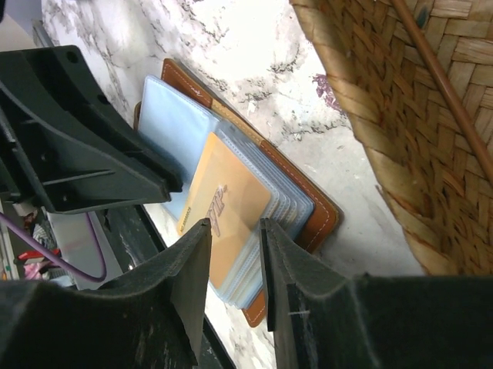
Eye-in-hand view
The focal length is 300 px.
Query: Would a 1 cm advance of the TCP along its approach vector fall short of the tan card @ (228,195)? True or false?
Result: True
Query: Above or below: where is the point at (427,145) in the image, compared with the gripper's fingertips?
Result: Above
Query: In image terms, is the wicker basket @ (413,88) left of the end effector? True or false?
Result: False
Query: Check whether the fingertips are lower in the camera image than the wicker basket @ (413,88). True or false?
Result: True
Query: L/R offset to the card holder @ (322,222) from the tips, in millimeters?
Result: 39 mm to the right
